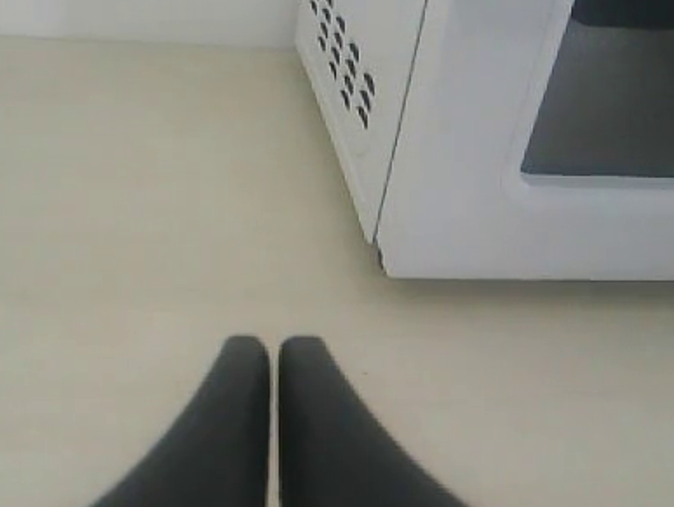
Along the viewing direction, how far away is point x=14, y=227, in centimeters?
44.4 cm
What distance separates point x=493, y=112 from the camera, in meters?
0.385 m
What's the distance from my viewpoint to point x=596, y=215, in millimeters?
432 mm
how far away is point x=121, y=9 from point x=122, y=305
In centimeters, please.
31.0 cm
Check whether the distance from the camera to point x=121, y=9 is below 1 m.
yes
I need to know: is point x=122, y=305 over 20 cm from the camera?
yes
